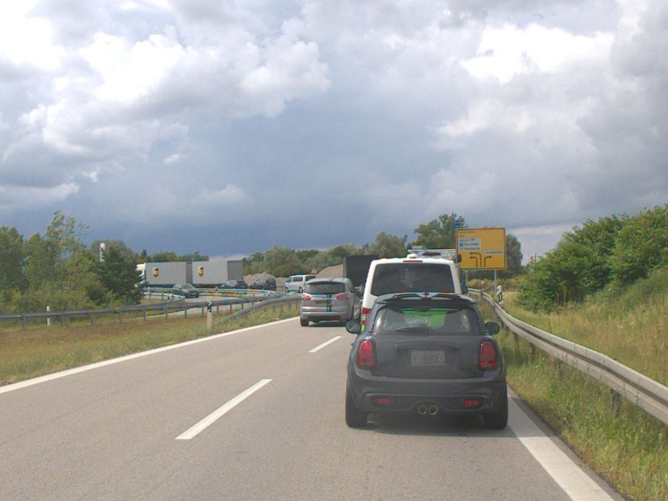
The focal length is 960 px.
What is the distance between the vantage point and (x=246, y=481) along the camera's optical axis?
296 inches

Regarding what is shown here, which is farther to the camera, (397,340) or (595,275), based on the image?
(595,275)

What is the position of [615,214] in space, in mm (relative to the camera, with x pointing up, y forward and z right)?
(1995, 56339, 16423)

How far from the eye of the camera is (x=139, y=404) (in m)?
12.1

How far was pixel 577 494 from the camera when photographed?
6.99 m

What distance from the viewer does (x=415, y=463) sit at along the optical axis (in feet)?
27.3

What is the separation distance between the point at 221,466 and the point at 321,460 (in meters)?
0.89

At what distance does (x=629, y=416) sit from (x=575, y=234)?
5298cm

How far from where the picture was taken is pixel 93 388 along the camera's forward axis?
14112mm

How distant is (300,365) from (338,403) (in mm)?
5597

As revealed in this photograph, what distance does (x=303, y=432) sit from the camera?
989cm

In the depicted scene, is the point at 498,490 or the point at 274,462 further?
the point at 274,462

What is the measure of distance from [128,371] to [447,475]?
10.1 metres

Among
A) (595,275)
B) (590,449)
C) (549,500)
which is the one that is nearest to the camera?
(549,500)

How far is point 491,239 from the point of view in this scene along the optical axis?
7911 cm

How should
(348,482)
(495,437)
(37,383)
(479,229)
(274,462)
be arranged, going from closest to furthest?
(348,482), (274,462), (495,437), (37,383), (479,229)

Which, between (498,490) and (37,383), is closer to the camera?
(498,490)

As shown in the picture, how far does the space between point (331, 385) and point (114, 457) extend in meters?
6.40

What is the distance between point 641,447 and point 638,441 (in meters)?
0.41

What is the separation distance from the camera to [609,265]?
48443 mm

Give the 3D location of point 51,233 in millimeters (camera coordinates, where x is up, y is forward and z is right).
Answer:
(1357, 78091, -23197)

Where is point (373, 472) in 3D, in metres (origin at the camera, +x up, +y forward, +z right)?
(-1.72, 7.76, 0.32)

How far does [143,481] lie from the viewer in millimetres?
7322
